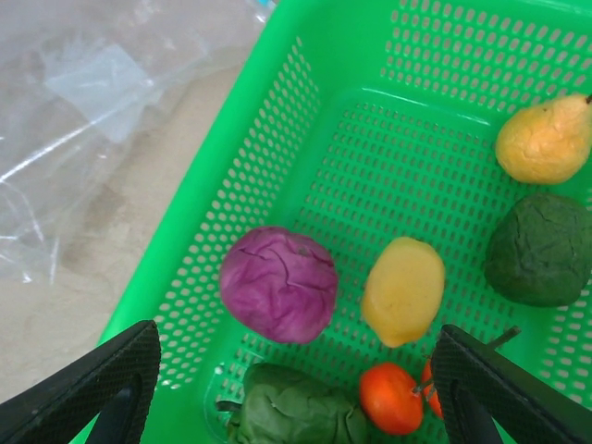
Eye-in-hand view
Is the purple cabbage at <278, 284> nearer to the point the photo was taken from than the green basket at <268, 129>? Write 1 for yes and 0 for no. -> 1
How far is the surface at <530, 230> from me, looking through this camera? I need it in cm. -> That's 21.6 cm.
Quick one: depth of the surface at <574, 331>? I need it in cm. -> It's 21.7 cm away.
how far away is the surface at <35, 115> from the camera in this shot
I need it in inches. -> It's 14.1 in away.
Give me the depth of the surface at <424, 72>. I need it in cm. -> Looks like 27.8 cm.
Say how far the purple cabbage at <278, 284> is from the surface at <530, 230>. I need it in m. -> Approximately 0.153 m.
